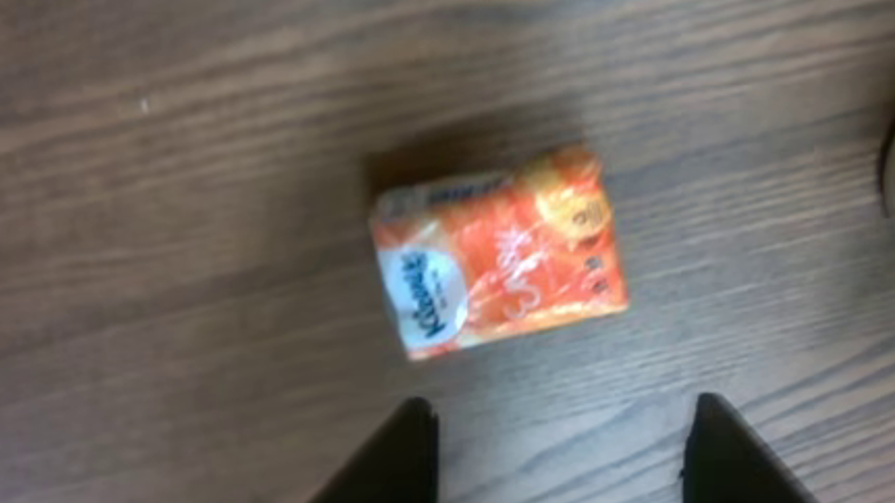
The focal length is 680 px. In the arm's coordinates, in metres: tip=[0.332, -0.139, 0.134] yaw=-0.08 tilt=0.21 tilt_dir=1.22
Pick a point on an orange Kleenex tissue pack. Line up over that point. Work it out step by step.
Orange Kleenex tissue pack: pixel (495, 242)
Going straight down, the gripper lands at: (527, 215)
Offset right in the picture ≈ -0.009 m
Offset up in the picture ≈ -0.009 m
Picture right, in the arm's axes = (cos(yaw), sin(yaw)) = (cos(-0.08), sin(-0.08)) = (0.997, -0.080)
Picture up, in the arm's axes = (-sin(yaw), cos(yaw)) = (0.080, 0.997)
Move = offset right * picture right + offset up * picture up = -0.009 * (0.997, -0.080) + (-0.009) * (0.080, 0.997) = (-0.010, -0.008) m
New position = tip + move = (0.332, -0.139) + (-0.010, -0.008) = (0.322, -0.147) m
Distance to move = sqrt((-0.010)^2 + (-0.008)^2) = 0.013 m
Lined up before moving (within 0.02 m)? 0.013 < 0.02, so yes
